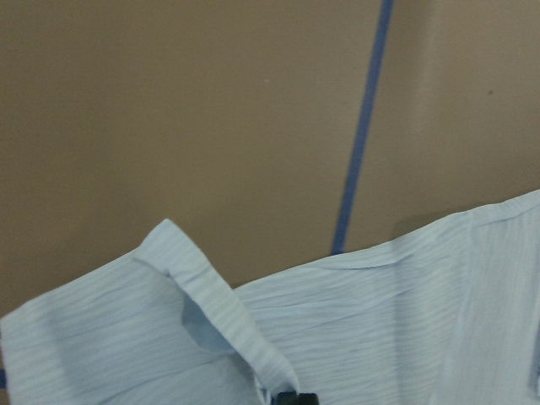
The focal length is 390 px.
(1) Which is closest to the camera between pixel 472,57 and pixel 14,349? Tell me briefly.
Solution: Closer: pixel 14,349
(2) From where the camera stands, is pixel 71,334 or pixel 245,66 closer? Tell me briefly.
Solution: Should be pixel 71,334.
(3) Camera distance of pixel 231,47? Tell me briefly.
Solution: Maybe 11.2 inches.
